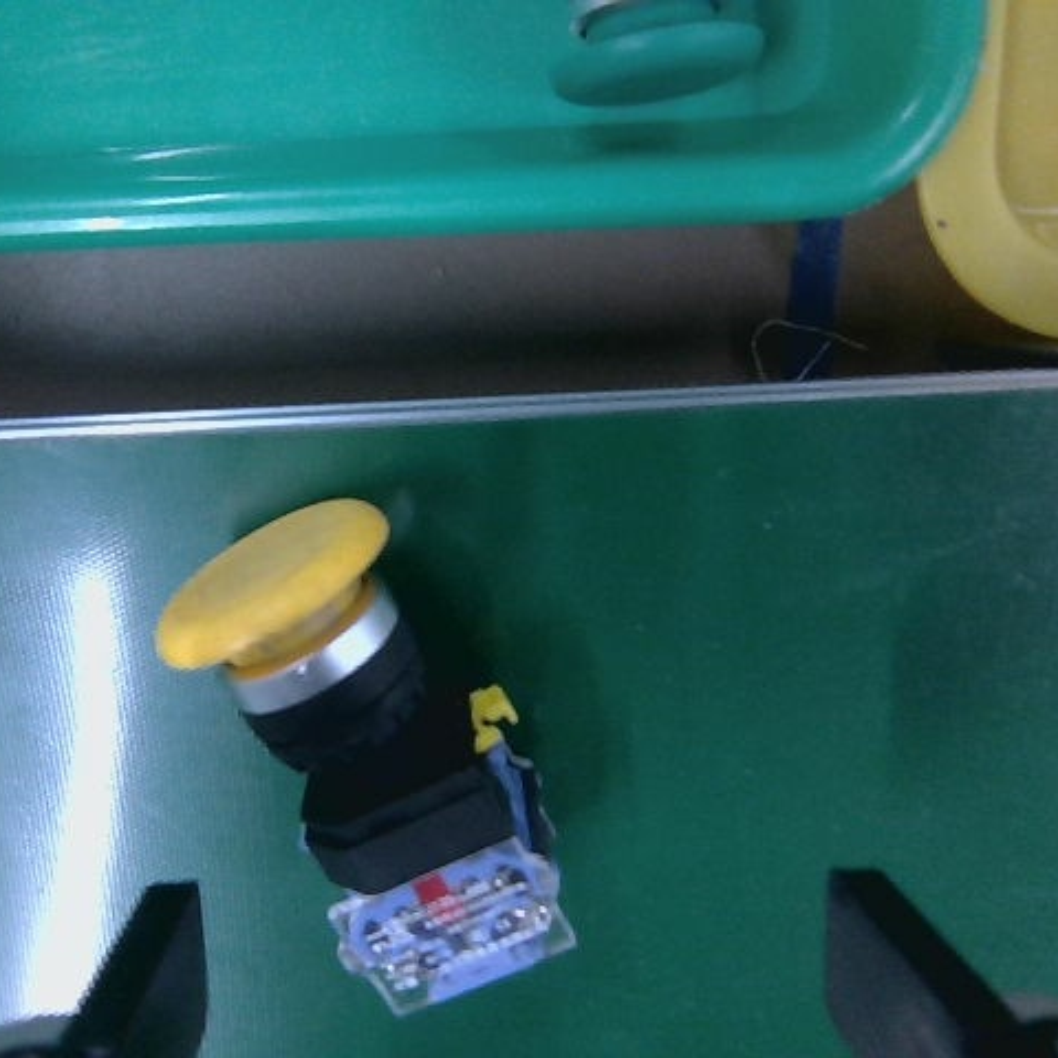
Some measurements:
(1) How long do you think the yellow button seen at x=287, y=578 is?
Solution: 40 mm
